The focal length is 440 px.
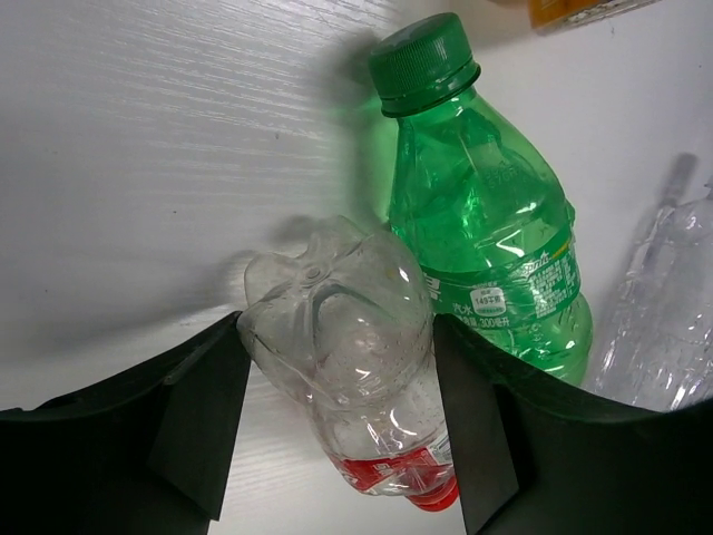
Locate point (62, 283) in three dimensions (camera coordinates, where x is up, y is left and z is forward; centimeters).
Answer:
(-0.3, 9.0, 13.0)

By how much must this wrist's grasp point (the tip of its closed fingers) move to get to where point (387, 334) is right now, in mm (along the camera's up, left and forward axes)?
(-3, -14, -15)

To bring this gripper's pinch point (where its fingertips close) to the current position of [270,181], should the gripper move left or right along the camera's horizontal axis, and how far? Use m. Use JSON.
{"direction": "left", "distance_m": 0.025}

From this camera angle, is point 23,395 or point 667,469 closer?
point 667,469

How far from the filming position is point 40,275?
127mm

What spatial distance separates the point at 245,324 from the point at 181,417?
0.043 m

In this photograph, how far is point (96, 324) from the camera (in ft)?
0.459

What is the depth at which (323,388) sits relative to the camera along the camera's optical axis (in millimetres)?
134

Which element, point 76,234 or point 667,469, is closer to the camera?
point 667,469

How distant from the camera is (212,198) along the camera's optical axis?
14.2cm

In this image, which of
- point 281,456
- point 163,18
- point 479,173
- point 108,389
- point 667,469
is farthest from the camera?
point 281,456

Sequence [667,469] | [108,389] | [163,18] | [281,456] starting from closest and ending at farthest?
[667,469]
[108,389]
[163,18]
[281,456]

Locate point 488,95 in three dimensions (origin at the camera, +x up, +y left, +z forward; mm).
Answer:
(74, -53, 179)

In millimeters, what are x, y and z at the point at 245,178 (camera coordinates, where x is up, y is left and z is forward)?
(32, 38, 145)

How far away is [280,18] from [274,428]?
16.1 cm

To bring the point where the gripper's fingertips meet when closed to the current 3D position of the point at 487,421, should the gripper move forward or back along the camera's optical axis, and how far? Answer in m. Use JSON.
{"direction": "back", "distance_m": 0.057}

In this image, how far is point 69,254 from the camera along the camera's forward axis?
12.8 cm

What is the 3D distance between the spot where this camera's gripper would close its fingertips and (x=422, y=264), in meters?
0.034

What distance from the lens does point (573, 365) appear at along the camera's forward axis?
0.184 metres

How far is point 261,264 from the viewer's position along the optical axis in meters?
0.157

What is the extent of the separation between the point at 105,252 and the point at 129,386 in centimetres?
6.6

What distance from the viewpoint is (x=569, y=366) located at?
0.183 meters

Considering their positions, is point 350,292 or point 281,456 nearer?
point 350,292

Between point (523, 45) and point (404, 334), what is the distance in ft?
0.430

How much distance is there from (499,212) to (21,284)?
0.476 ft

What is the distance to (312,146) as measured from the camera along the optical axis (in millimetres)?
151

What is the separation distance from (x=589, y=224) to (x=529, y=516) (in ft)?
0.708
